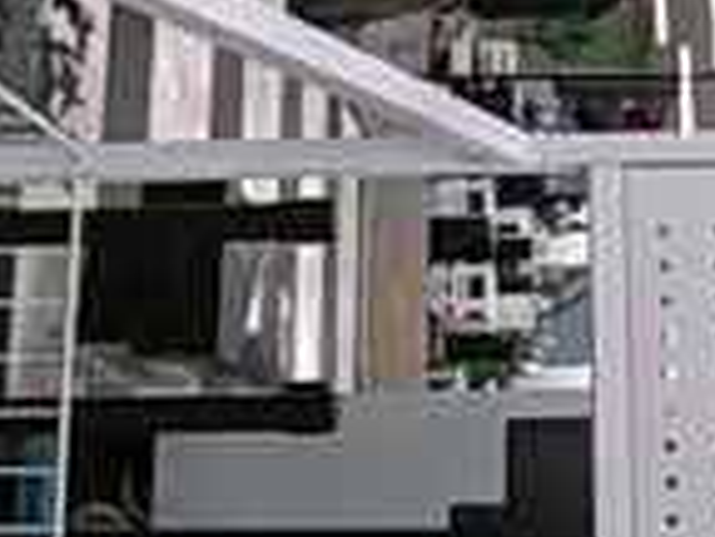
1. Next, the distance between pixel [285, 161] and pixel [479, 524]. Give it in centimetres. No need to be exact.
93 centimetres
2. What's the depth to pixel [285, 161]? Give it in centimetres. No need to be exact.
53 centimetres
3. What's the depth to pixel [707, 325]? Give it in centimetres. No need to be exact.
46 centimetres
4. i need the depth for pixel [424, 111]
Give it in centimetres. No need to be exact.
44 centimetres
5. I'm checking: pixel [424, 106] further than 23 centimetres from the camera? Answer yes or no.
Yes
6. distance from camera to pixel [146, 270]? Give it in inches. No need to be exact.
93 inches
